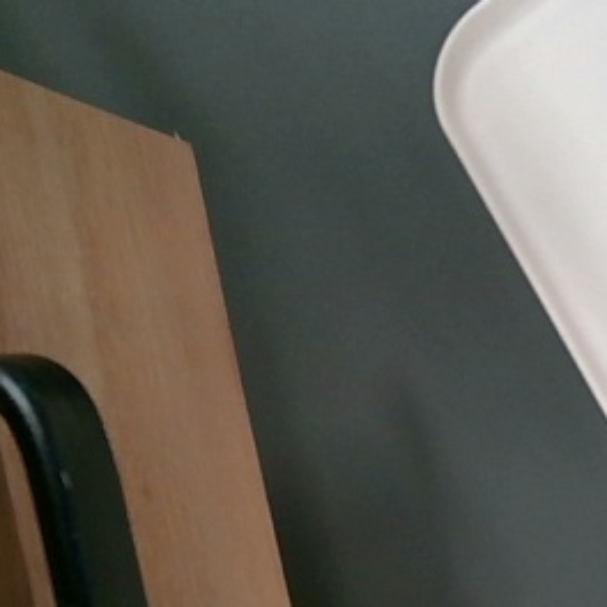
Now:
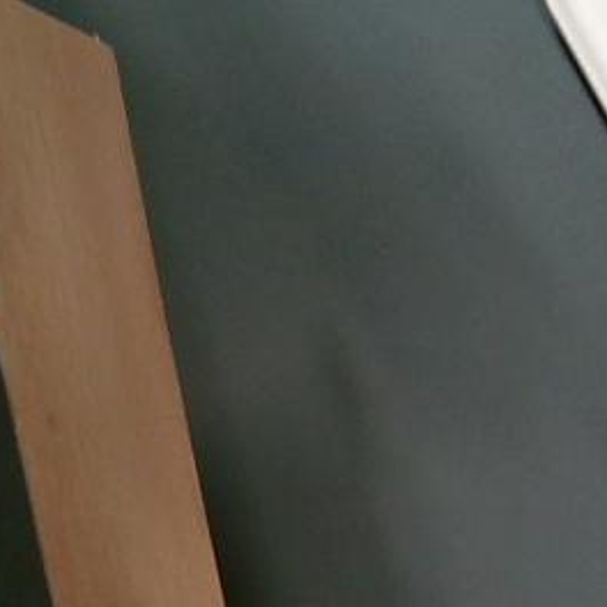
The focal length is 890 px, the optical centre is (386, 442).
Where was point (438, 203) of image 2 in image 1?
[355, 299]
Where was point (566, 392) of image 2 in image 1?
[472, 471]
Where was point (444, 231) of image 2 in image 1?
[362, 324]
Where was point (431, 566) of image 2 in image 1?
out of view
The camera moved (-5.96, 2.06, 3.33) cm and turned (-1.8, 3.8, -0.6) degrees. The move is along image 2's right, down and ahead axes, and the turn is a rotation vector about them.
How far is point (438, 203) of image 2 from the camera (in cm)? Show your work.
In image 1: (355, 299)
Lens distortion: small
Corrected for the turn = (355, 299) rotated by (1.8, -3.8, 0.6) degrees = (297, 269)
Shift in x = 297 − 438 = -141 px
Pixels from centre = 297 − 386 = -89 px
Depth = (focal length × move right − pixels from centre × move ahead) / shift = (890 × (-5.96) − (-89) × 3.33) / (-141) = (-5304.4 − (-296.37)) / (-141) = -5008.03 / (-141) = 35.5 cm
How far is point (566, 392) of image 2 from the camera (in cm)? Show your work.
In image 1: (472, 471)
Lens distortion: small
Corrected for the turn = (472, 471) rotated by (1.8, -3.8, 0.6) degrees = (413, 444)
Shift in x = 413 − 566 = -153 px
Pixels from centre = 413 − 386 = 27 px
Depth = (focal length × move right − pixels from centre × move ahead) / shift = (890 × (-5.96) − 27 × 3.33) / (-153) = (-5304.4 − 89.91) / (-153) = -5394.31 / (-153) = 35.3 cm
